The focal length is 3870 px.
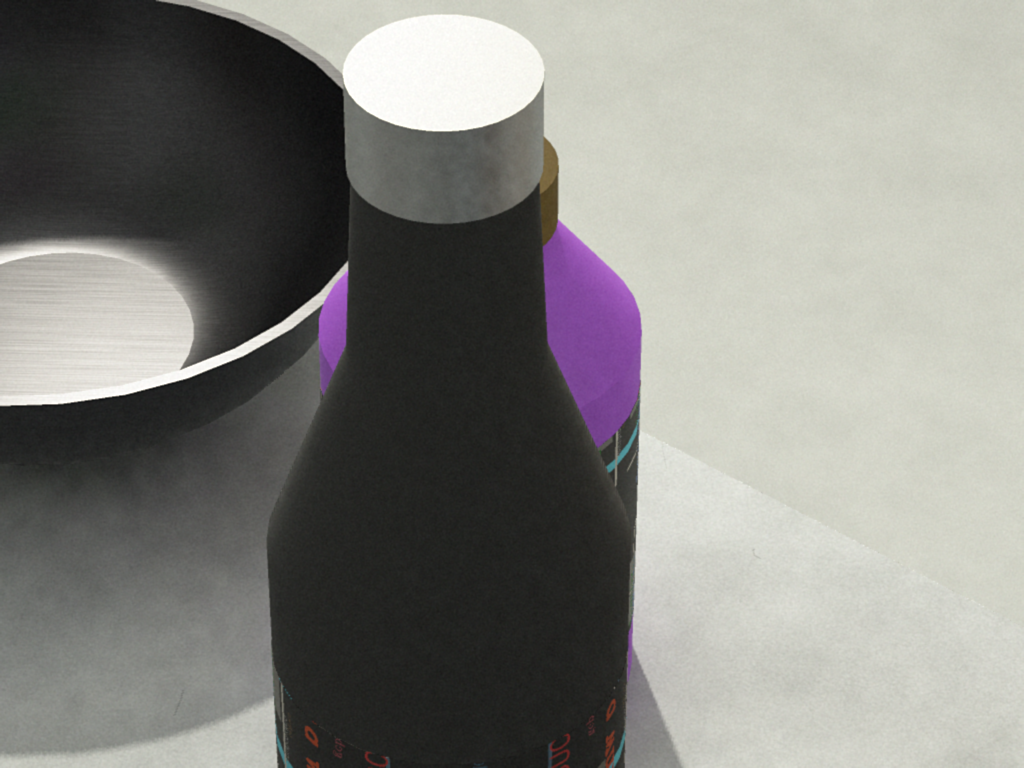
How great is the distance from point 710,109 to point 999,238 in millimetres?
177

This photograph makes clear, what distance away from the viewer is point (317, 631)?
621 millimetres

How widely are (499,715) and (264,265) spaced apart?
29.2 centimetres

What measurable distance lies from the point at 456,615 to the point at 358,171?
77 millimetres

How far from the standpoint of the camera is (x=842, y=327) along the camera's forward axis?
1.873 m

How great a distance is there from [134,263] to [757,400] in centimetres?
94.4

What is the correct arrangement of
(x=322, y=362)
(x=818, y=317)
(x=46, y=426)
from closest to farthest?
(x=322, y=362)
(x=46, y=426)
(x=818, y=317)

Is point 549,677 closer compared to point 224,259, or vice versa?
point 549,677

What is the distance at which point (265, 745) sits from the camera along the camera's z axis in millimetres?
793

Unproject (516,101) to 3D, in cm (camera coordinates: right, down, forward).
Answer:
(0.1, -4.2, 57.2)

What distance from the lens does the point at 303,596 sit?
0.622 meters

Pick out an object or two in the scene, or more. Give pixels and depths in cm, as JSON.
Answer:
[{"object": "bottle", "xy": [448, 450], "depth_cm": 60.1}]

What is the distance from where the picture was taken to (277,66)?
90.5cm

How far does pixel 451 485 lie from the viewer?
603mm

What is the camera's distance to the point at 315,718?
63.5cm

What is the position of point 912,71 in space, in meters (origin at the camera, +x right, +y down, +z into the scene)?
(0.211, -0.164, 2.037)

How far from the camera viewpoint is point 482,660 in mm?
614

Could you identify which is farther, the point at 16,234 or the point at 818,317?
the point at 818,317
